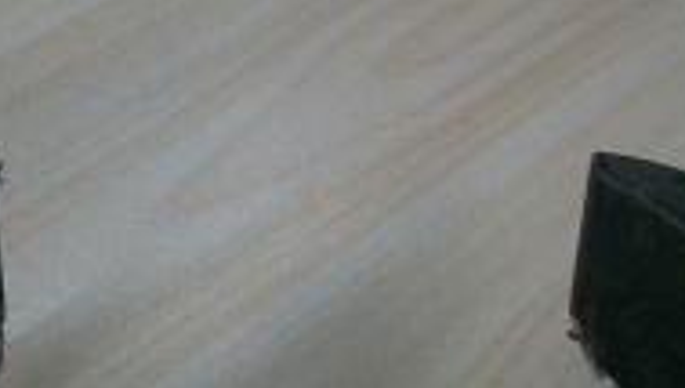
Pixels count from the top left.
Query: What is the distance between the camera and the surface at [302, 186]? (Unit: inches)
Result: From where the picture was taken, the surface at [302, 186] is about 5.3 inches away.
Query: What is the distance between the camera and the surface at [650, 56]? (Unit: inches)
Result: From where the picture was taken, the surface at [650, 56] is about 6.7 inches away.
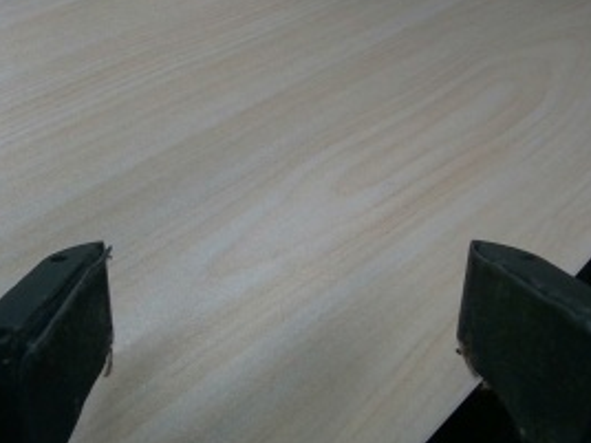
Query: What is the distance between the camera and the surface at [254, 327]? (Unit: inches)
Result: From where the picture was taken, the surface at [254, 327] is about 4.8 inches away.
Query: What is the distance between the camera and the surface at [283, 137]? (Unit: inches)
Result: From where the picture was taken, the surface at [283, 137] is about 6.3 inches away.
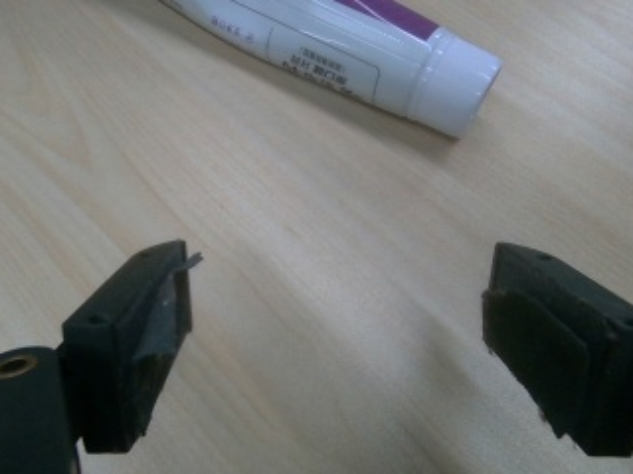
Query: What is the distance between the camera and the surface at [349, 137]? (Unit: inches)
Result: From where the picture was taken, the surface at [349, 137] is about 6.1 inches away.
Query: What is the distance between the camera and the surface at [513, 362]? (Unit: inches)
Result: From where the picture was taken, the surface at [513, 362] is about 3.6 inches away.
